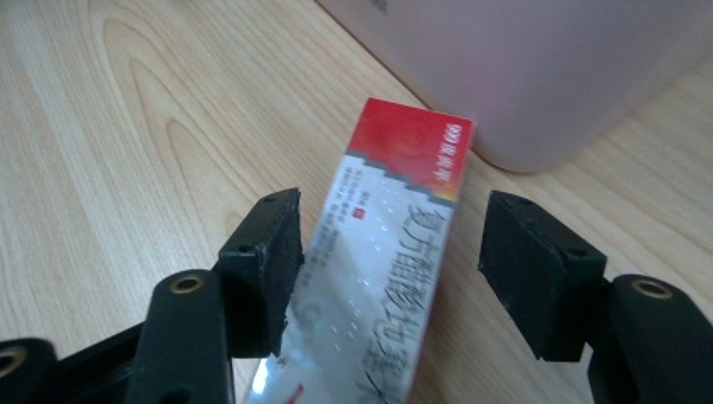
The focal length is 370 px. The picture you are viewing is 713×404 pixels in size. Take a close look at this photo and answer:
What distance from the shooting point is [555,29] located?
3.42 inches

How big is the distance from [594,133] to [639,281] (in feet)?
0.27

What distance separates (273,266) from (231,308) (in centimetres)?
1.1

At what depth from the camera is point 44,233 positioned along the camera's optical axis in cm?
14.1

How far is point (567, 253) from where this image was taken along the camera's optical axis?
0.07 metres

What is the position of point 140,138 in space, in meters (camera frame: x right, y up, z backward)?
(-0.094, 0.027, -0.159)

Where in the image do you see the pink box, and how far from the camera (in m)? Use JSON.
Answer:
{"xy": [538, 68], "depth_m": 0.098}

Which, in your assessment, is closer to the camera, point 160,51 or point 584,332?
point 584,332

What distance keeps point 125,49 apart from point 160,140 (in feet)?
0.22

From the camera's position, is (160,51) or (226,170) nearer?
(226,170)

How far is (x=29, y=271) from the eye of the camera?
0.438ft

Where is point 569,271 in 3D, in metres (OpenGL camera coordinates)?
(0.039, -0.013, -0.066)

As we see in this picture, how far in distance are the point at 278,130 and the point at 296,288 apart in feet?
0.27

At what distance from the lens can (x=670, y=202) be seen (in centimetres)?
13.3

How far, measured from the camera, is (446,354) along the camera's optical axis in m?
0.12

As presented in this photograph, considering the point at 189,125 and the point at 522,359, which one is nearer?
the point at 522,359

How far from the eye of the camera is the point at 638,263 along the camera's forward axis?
12.4cm

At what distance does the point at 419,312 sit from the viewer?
9.9cm
